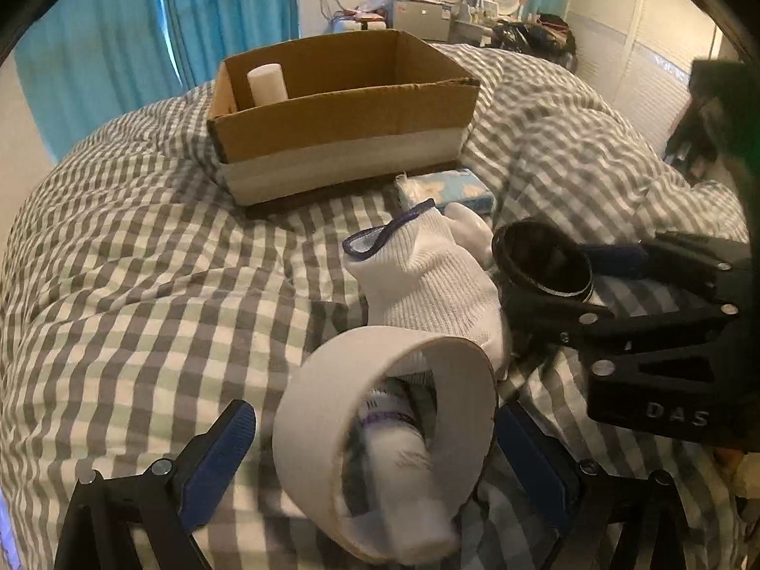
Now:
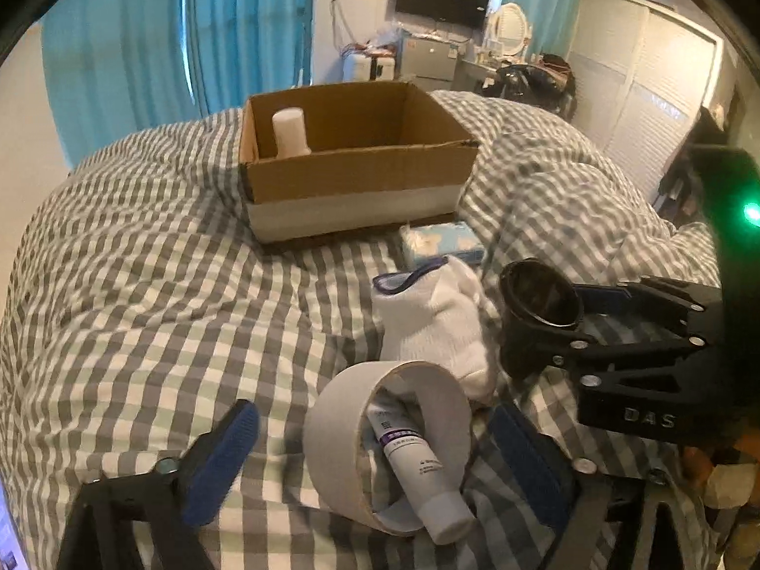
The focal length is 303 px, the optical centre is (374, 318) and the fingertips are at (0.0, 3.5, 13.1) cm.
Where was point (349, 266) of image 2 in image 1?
[340, 222]
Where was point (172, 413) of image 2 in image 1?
[129, 409]
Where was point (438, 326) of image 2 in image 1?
[426, 290]
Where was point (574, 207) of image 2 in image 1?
[590, 151]
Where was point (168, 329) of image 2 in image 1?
[130, 311]
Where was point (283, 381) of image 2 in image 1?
[258, 362]
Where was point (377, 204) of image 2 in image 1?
[368, 153]
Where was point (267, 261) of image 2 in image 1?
[249, 226]
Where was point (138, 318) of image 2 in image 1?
[102, 303]
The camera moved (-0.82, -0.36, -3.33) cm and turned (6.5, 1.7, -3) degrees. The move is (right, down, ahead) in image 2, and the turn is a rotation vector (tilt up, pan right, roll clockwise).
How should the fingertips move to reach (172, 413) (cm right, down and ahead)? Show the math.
In image 1: (129, 409)
Lens distortion: too large to triangulate
Depth by eye ≈ 11.3 cm
Right of the camera ≈ -9.4 cm
Down from the camera ≈ 4.4 cm
Offset = (right, down, depth) - fingertips = (-9.4, 4.4, 11.3) - (0.0, 3.5, 13.1) = (-9.4, 0.9, -1.8) cm
Between the fingers? no
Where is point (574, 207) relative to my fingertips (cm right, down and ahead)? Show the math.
In image 1: (590, 151)
Lens distortion: too large to triangulate
Depth by eye ≈ 23.5 cm
Right of the camera ≈ 19.6 cm
Down from the camera ≈ -10.9 cm
Offset = (right, down, depth) - fingertips = (19.6, -10.9, 23.5) - (0.0, 3.5, 13.1) = (19.6, -14.4, 10.4) cm
Between the fingers? no
